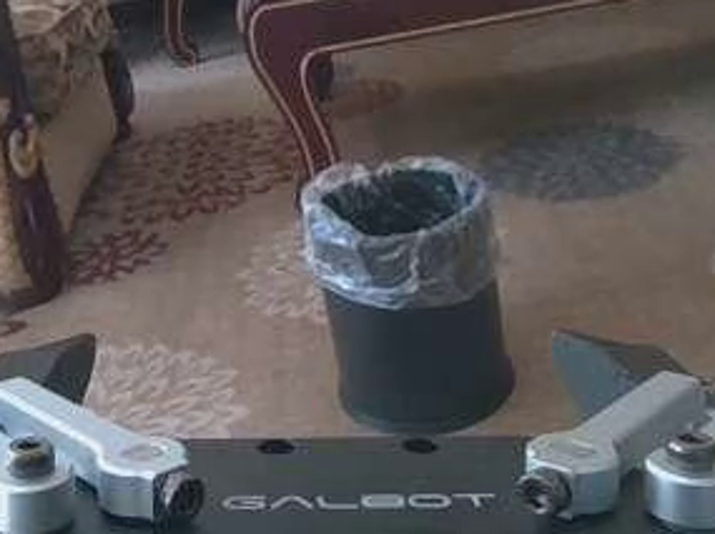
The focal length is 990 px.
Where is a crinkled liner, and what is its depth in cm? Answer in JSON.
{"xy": [440, 264], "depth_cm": 112.2}
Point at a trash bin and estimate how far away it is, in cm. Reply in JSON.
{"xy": [407, 337], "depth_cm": 115.2}
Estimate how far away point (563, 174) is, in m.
1.827
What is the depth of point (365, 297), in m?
1.147
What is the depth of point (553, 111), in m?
2.141
